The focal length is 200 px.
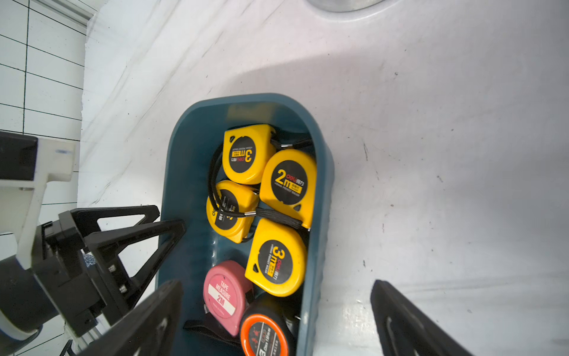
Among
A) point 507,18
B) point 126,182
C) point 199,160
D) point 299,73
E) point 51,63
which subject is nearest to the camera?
point 507,18

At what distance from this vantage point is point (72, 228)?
0.486ft

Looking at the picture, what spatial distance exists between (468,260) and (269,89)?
0.214 m

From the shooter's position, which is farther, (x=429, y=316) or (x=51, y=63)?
(x=51, y=63)

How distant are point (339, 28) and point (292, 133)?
0.099 metres

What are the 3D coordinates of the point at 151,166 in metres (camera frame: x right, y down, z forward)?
(-0.216, -0.019, 0.343)

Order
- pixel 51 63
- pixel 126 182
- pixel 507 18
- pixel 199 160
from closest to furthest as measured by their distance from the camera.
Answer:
pixel 507 18 → pixel 199 160 → pixel 126 182 → pixel 51 63

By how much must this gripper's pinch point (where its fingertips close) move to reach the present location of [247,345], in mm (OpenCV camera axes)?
(-25, 82, 75)

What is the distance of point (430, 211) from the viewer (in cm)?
14.2

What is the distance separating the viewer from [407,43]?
153 millimetres

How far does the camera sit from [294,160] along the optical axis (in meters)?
0.164

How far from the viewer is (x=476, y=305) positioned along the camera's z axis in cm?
12.9

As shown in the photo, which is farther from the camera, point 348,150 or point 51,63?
point 51,63

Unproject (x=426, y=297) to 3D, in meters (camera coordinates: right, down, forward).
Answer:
(0.107, 0.079, 0.142)

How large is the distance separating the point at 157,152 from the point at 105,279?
0.755 ft

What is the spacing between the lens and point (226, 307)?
0.641 ft

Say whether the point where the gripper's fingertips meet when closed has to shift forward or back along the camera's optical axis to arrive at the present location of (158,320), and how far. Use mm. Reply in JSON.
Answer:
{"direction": "back", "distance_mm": 18}

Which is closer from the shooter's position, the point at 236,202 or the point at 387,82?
the point at 387,82

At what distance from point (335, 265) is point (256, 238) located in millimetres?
74

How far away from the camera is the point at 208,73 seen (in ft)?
0.896

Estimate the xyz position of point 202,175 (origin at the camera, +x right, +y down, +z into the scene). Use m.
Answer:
(-0.085, -0.003, 0.228)

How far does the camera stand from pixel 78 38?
0.553 meters

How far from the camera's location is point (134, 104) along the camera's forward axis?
382mm

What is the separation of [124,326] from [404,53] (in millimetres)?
221

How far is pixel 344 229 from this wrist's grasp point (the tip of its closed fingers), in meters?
0.098

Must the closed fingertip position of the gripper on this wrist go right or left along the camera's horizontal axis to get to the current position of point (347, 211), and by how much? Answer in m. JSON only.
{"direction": "right", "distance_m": 0.061}

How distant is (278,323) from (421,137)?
6.89 inches
